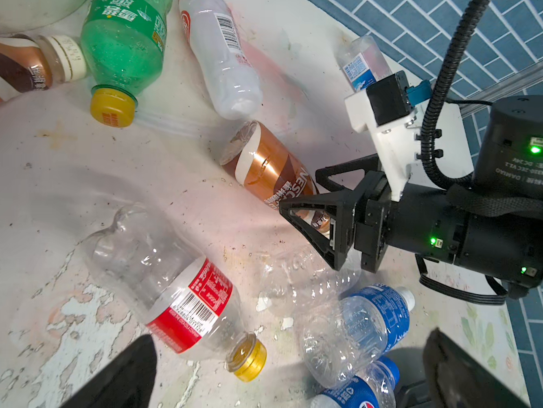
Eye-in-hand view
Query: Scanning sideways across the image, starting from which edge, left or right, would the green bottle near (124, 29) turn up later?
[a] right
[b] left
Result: a
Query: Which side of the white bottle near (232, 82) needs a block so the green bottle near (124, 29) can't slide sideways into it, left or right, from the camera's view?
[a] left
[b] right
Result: a
